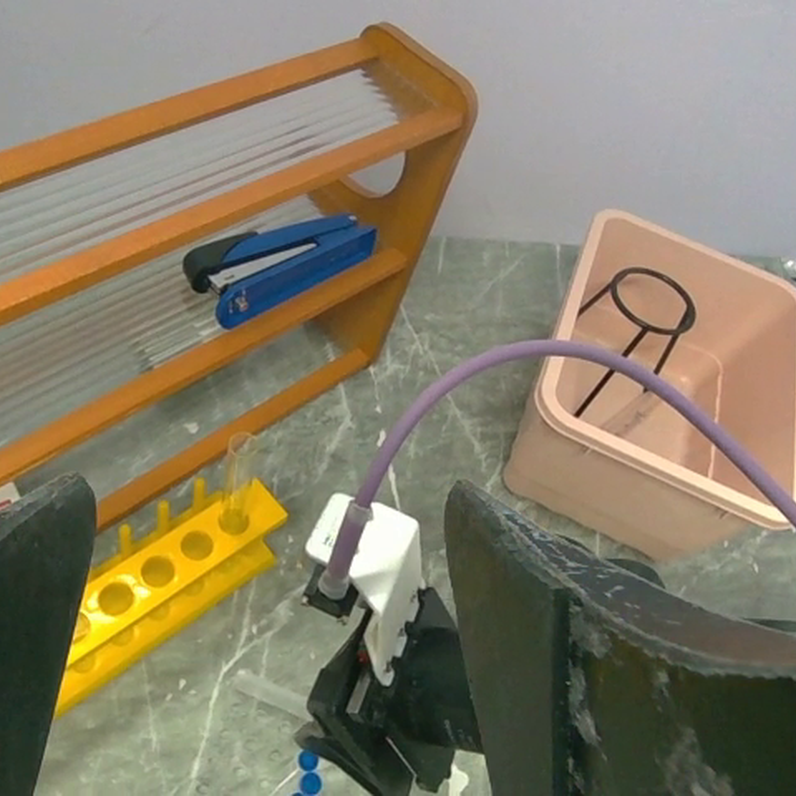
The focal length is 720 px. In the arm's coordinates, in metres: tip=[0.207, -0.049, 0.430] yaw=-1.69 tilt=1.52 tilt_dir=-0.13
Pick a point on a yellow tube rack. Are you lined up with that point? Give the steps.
Yellow tube rack: at (179, 567)
Going straight down, the gripper lands at: (181, 785)
Gap right in the image ≈ -0.016 m
Gap up in the image ≈ 0.119 m
Image right, in the arm's axes = (cos(yaw), sin(yaw)) = (cos(-1.69), sin(-1.69)) = (-0.119, -0.993)
Image up, in the arm's axes = (-sin(yaw), cos(yaw)) = (0.993, -0.119)
Move = gap right * image right + gap up * image up = -0.016 * (-0.119, -0.993) + 0.119 * (0.993, -0.119) = (0.120, 0.002) m
Goal = tip + move = (0.207, -0.049) + (0.120, 0.002) = (0.327, -0.047) m
Distance to move = sqrt(0.120^2 + 0.002^2) = 0.120 m
Lined up (within 0.02 m)? 0.120 >= 0.02, so no
